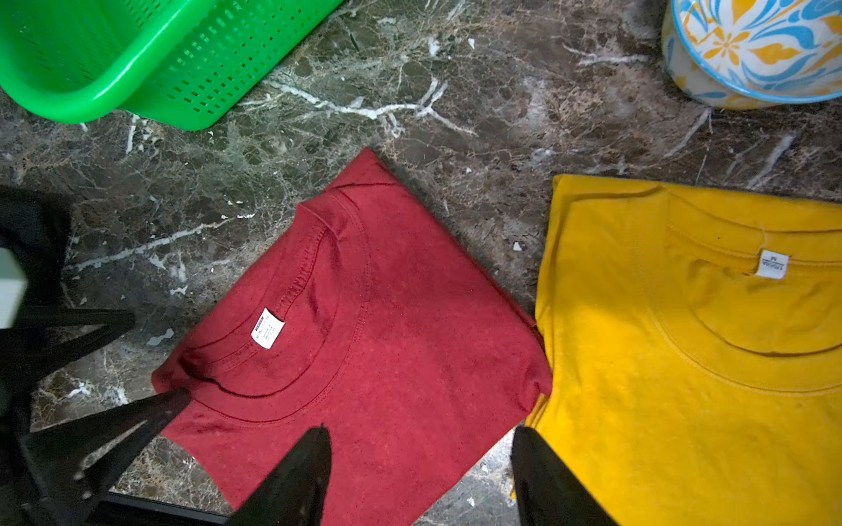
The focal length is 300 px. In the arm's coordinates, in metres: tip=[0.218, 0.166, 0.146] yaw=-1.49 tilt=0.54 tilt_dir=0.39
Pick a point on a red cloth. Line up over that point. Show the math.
Red cloth: pixel (404, 358)
Spot straight below the gripper: (449, 350)
Offset right in the picture ≈ -0.034 m
Offset up in the picture ≈ -0.006 m
Picture right, in the arm's axes = (cos(yaw), sin(yaw)) = (cos(-1.49), sin(-1.49)) = (0.081, -0.997)
Picture up, in the arm's axes = (-sin(yaw), cos(yaw)) = (0.997, 0.081)
Move = offset right × picture right + offset up × picture up = -0.034 × (0.081, -0.997) + (-0.006) × (0.997, 0.081) = (-0.009, 0.033) m
Target = tip + move = (0.218, 0.166) + (-0.009, 0.033) = (0.209, 0.199) m
Distance to move = √((-0.009)² + 0.033²) = 0.034 m
Lined up to begin with (within 0.02 m)? 0.034 ≥ 0.02, so no
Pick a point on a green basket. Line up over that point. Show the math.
Green basket: pixel (162, 59)
Spot straight below the gripper: (449, 350)
Offset right in the picture ≈ -0.163 m
Offset up in the picture ≈ 0.170 m
Picture right, in the arm's axes = (cos(yaw), sin(yaw)) = (cos(-1.49), sin(-1.49)) = (0.081, -0.997)
Picture up, in the arm's axes = (-sin(yaw), cos(yaw)) = (0.997, 0.081)
Move = offset right × picture right + offset up × picture up = -0.163 × (0.081, -0.997) + 0.170 × (0.997, 0.081) = (0.156, 0.176) m
Target = tip + move = (0.218, 0.166) + (0.156, 0.176) = (0.374, 0.342) m
Distance to move = √(0.156² + 0.176²) = 0.235 m
Lined up to begin with (within 0.02 m)? 0.235 ≥ 0.02, so no
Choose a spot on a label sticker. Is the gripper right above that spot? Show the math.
Label sticker: pixel (267, 329)
Spot straight below the gripper: (449, 350)
Offset right in the picture ≈ -0.146 m
Offset up in the picture ≈ 0.011 m
Picture right, in the arm's axes = (cos(yaw), sin(yaw)) = (cos(-1.49), sin(-1.49)) = (0.081, -0.997)
Picture up, in the arm's axes = (-sin(yaw), cos(yaw)) = (0.997, 0.081)
Move = offset right × picture right + offset up × picture up = -0.146 × (0.081, -0.997) + 0.011 × (0.997, 0.081) = (-0.001, 0.146) m
Target = tip + move = (0.218, 0.166) + (-0.001, 0.146) = (0.217, 0.312) m
Distance to move = √((-0.001)² + 0.146²) = 0.146 m
Lined up (within 0.02 m)? 0.146 ≥ 0.02, so no
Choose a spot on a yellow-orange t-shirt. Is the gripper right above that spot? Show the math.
Yellow-orange t-shirt: pixel (688, 417)
Spot straight below the gripper: (449, 350)
Offset right in the picture ≈ 0.158 m
Offset up in the picture ≈ -0.036 m
Picture right, in the arm's axes = (cos(yaw), sin(yaw)) = (cos(-1.49), sin(-1.49)) = (0.081, -0.997)
Picture up, in the arm's axes = (-sin(yaw), cos(yaw)) = (0.997, 0.081)
Move = offset right × picture right + offset up × picture up = 0.158 × (0.081, -0.997) + (-0.036) × (0.997, 0.081) = (-0.023, -0.160) m
Target = tip + move = (0.218, 0.166) + (-0.023, -0.160) = (0.195, 0.006) m
Distance to move = √((-0.023)² + (-0.160)²) = 0.162 m
Lined up (within 0.02 m)? 0.162 ≥ 0.02, so no
